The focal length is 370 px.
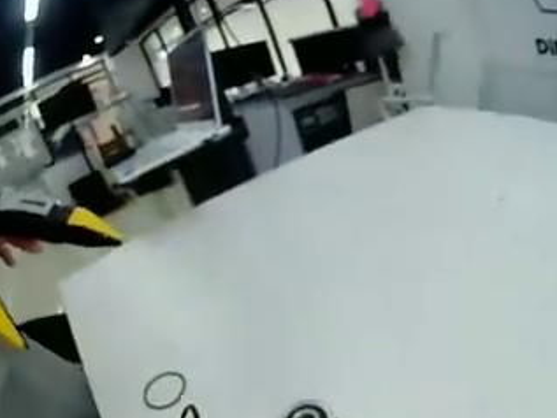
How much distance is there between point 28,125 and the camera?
184.67 inches

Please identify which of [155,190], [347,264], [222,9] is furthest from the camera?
[222,9]

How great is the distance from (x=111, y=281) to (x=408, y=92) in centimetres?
242.2

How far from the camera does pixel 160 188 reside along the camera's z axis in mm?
3616

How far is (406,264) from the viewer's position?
397 mm

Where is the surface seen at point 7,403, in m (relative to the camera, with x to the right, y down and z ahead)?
(-0.228, 0.160, 0.222)

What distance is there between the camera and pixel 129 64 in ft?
16.901

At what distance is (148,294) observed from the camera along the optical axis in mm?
461

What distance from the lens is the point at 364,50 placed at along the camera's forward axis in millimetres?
2426

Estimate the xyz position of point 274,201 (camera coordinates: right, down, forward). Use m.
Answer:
(-0.006, -0.014, 0.660)

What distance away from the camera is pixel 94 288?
512mm

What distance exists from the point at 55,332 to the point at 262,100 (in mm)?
1869

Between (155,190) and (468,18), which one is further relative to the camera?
(155,190)

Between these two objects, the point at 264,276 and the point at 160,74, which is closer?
the point at 264,276

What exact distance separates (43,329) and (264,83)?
97.49 inches

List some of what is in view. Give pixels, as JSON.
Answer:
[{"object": "small black ring", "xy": [164, 389]}]

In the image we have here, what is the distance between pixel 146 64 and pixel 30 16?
2651 mm

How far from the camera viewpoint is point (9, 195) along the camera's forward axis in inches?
10.30
